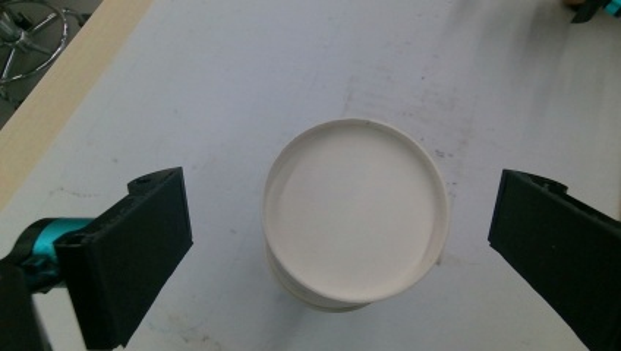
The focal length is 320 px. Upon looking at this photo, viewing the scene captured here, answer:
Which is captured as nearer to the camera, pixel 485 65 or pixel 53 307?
pixel 53 307

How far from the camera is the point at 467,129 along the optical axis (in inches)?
11.95

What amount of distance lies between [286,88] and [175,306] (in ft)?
0.72

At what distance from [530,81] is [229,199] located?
32.2 centimetres

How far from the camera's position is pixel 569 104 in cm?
31.4

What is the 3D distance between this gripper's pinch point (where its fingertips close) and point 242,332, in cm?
18.7

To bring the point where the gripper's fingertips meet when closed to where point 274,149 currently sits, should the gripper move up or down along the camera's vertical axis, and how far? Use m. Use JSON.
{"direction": "up", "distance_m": 0.031}

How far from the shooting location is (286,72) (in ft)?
1.05

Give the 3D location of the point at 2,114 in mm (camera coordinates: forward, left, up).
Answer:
(1012, 988, 195)

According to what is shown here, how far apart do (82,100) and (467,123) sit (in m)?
0.38

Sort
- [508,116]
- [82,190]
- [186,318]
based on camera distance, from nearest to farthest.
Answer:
[186,318], [82,190], [508,116]

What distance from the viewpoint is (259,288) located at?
0.26m

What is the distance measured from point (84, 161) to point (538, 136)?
1.400 ft

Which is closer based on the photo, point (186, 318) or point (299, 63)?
point (186, 318)

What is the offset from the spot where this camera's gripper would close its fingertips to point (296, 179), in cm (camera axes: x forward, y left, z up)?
(-1.2, 1.4, 0.6)

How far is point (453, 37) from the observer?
1.109ft

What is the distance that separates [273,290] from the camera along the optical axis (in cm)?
25.6

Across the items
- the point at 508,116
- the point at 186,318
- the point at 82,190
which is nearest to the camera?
the point at 186,318

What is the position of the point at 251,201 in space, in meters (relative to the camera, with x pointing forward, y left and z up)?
(0.280, 0.052, -0.022)

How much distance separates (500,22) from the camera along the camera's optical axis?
34.5 cm

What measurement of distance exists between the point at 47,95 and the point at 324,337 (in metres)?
0.36

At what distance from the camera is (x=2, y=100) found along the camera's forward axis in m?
1.01

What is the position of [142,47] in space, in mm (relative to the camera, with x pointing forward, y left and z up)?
(330, 175, 134)

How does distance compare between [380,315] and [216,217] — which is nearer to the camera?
[380,315]

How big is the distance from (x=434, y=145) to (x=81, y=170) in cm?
32.5

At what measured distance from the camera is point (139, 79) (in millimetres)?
317

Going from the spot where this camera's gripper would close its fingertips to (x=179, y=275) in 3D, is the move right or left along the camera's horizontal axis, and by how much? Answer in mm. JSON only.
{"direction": "left", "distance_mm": 117}
